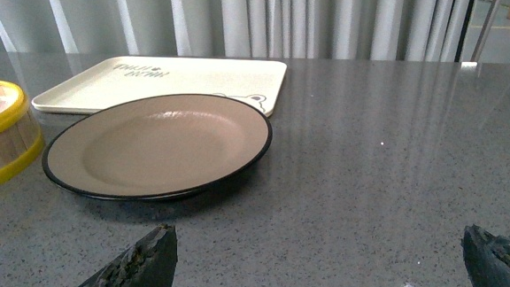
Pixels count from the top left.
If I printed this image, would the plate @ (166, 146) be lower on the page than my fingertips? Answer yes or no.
no
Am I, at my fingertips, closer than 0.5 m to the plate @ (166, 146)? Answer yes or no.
yes
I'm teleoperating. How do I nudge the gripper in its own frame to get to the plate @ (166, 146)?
0.145 m left / 0.125 m down / 0.282 m forward
